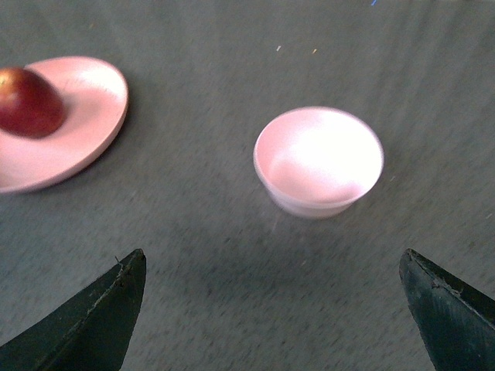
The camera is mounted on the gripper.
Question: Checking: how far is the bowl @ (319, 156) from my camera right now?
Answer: 14 in

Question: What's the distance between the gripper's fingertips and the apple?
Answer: 16 in

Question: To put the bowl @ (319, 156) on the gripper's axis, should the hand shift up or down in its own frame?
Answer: Down

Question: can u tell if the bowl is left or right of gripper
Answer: Right

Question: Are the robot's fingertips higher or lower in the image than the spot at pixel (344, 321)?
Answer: Higher

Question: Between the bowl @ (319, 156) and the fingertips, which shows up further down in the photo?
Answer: The fingertips

